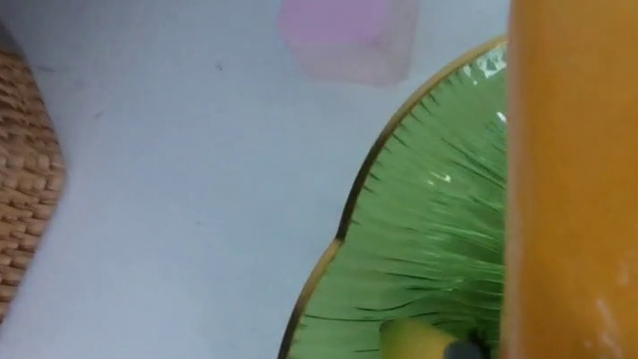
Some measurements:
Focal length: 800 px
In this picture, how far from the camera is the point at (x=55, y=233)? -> 0.319 m
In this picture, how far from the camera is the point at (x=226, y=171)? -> 0.304 m
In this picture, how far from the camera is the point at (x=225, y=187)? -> 0.302 m
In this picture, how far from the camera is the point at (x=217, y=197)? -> 0.302 m
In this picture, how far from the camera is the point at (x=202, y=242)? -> 0.298 m
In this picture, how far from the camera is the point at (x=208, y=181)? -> 0.306 m
